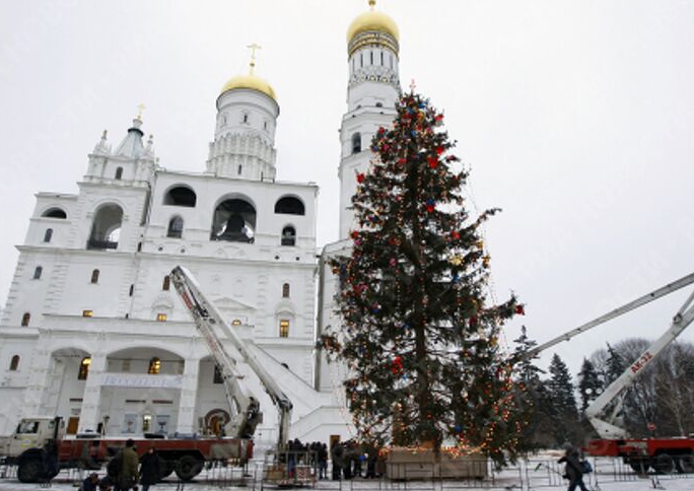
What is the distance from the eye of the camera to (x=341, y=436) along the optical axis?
85.9 feet

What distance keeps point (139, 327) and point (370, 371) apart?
21880 mm

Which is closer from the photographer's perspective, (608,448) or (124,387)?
(608,448)

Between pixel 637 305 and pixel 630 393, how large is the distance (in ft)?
126

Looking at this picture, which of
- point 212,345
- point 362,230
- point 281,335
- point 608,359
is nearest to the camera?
point 362,230

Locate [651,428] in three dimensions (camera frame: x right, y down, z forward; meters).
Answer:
(11.73, 7.04, 18.59)

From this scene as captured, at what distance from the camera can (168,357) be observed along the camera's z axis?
109 feet

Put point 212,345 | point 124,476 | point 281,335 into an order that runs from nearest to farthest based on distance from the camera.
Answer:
point 124,476, point 212,345, point 281,335

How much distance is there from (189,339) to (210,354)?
5.68ft

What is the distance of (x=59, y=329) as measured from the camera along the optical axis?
1189 inches

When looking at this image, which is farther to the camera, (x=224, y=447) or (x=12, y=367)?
(x=12, y=367)

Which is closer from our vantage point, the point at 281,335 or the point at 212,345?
the point at 212,345

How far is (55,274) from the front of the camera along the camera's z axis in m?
36.3

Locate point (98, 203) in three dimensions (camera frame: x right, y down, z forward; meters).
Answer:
(-19.48, -3.31, 39.27)

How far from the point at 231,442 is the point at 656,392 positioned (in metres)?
40.1

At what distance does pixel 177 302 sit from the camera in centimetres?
3677

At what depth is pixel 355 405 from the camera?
1363cm

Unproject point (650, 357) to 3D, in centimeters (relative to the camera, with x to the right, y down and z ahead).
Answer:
(1167, 430, 1855)

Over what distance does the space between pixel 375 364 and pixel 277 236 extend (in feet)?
91.3

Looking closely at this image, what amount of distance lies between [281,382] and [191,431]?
18.5 ft

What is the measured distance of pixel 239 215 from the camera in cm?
4601

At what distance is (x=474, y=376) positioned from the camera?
13588mm

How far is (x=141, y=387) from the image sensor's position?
29624 mm
